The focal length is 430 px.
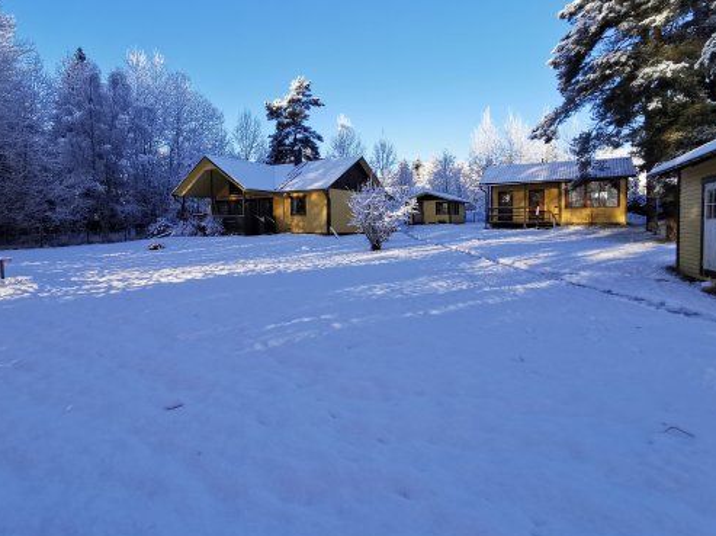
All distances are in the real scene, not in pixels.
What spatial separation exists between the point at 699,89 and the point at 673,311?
1250cm

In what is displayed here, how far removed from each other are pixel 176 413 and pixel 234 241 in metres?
19.0

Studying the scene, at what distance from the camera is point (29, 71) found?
23.3 metres

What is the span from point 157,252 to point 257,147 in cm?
3015

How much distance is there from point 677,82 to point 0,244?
101 ft

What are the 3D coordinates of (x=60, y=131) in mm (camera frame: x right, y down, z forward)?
(-19324, -8893, 26568)

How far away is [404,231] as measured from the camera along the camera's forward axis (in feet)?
97.0

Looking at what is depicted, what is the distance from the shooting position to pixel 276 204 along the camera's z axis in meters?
28.1

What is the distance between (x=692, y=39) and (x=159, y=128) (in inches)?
1305

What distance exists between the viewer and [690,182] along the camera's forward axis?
11.1 metres

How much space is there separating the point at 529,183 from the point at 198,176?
2242cm

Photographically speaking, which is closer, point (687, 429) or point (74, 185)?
point (687, 429)

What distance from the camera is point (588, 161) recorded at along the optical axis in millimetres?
19058

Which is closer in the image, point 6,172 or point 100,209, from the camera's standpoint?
point 6,172

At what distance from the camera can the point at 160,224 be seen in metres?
27.9

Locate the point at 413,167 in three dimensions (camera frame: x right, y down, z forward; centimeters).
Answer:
(884, -1693, 7171)

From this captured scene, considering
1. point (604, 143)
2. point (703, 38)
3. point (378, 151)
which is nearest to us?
point (703, 38)

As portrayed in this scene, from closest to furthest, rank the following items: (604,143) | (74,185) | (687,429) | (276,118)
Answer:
(687,429)
(604,143)
(74,185)
(276,118)

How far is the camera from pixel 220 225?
2681cm

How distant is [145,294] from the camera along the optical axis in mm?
8626

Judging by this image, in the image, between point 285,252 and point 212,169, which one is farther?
point 212,169

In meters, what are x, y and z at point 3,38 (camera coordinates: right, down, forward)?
(-18.08, -11.71, 20.44)

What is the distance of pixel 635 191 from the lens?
44968mm
